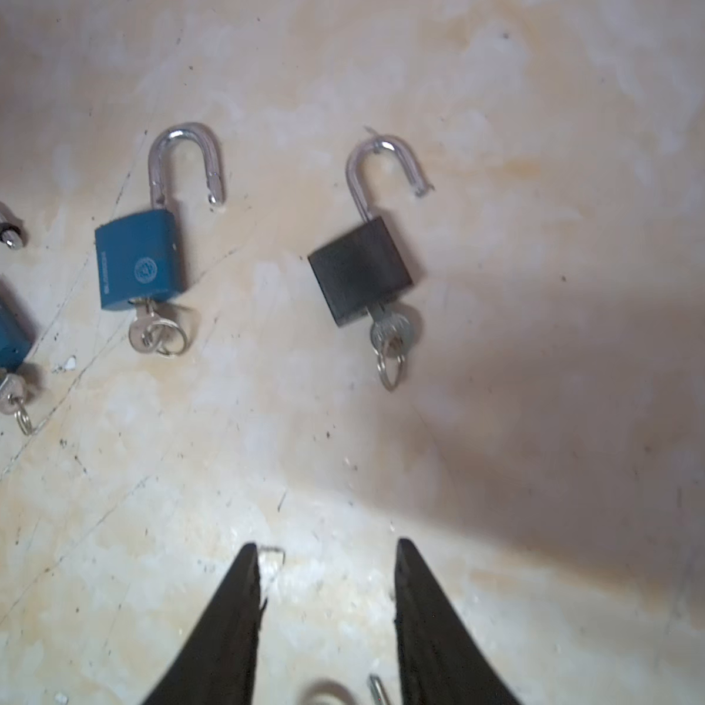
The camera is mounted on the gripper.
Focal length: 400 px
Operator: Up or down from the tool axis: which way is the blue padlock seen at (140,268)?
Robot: up
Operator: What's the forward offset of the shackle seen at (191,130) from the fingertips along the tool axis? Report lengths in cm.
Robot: 13.4 centimetres
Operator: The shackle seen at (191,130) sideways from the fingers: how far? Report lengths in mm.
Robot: left: 55 millimetres
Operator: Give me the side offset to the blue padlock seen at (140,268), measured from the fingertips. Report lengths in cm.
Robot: left: 7.4 centimetres
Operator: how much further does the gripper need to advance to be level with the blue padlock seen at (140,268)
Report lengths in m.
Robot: 0.101 metres
